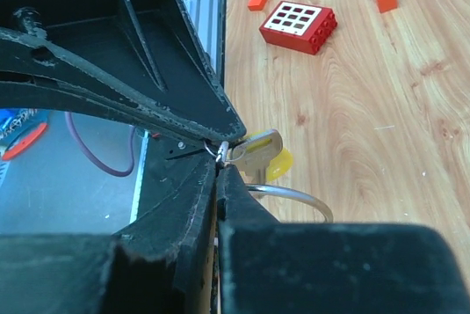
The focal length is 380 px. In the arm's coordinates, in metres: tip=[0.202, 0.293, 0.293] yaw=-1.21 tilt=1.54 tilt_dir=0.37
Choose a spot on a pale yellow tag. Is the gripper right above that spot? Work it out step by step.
Pale yellow tag: at (281, 165)
Spot straight below the gripper: (348, 310)
Error right in the picture: about 0.016 m (measured in the arm's xy plane; from this camera angle, the point appears left of the landing spot)
Error up in the picture: about 0.014 m
Picture right, in the arm's axes = (cos(yaw), sin(yaw)) = (cos(-1.21), sin(-1.21)) = (0.353, -0.936)
Picture up, in the arm's axes = (-sin(yaw), cos(yaw)) = (0.936, 0.353)
Move = error right * picture right + error up * picture up = 0.016 * (0.353, -0.936) + 0.014 * (0.936, 0.353) = (0.019, -0.010) m
New position = tip + move = (0.202, 0.293) + (0.019, -0.010) = (0.221, 0.283) m
Distance to move = sqrt(0.019^2 + (-0.010)^2) = 0.021 m
Lined up (within 0.02 m)? 0.021 >= 0.02, so no
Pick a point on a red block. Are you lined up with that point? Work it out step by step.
Red block: at (297, 25)
Spot straight below the gripper: (348, 310)
Error right in the picture: about 0.000 m
Error up in the picture: about 0.375 m
Picture right, in the arm's axes = (cos(yaw), sin(yaw)) = (cos(-1.21), sin(-1.21)) = (0.353, -0.936)
Picture up, in the arm's axes = (-sin(yaw), cos(yaw)) = (0.936, 0.353)
Move = error right * picture right + error up * picture up = 0.000 * (0.353, -0.936) + 0.375 * (0.936, 0.353) = (0.351, 0.132) m
New position = tip + move = (0.202, 0.293) + (0.351, 0.132) = (0.553, 0.425) m
Distance to move = sqrt(0.351^2 + 0.132^2) = 0.375 m
Lined up (within 0.02 m)? 0.375 >= 0.02, so no
